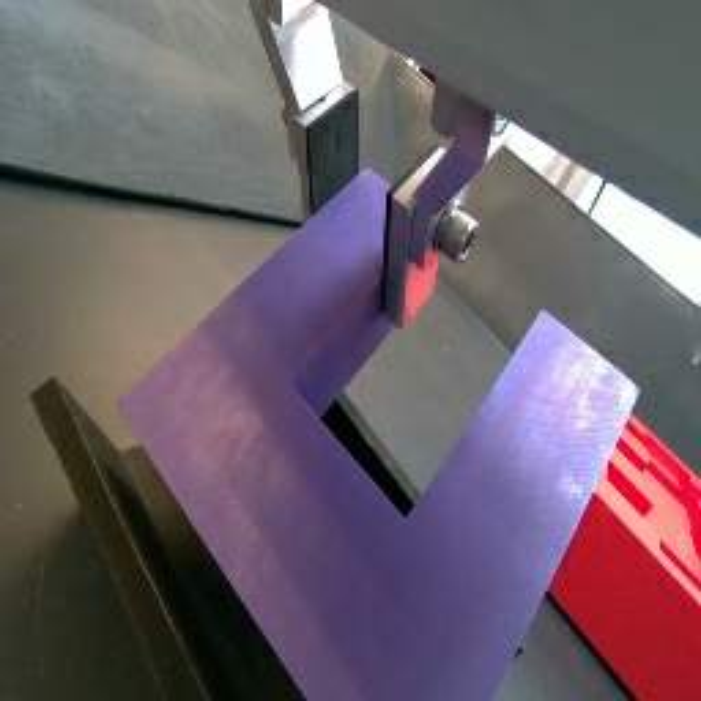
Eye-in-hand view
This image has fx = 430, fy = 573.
nearer to lens (the surface at (x=94, y=39) / the surface at (x=592, y=256))	the surface at (x=94, y=39)
the surface at (x=644, y=461) z-depth	317mm
lens-to-surface at (x=450, y=669) distance	122mm
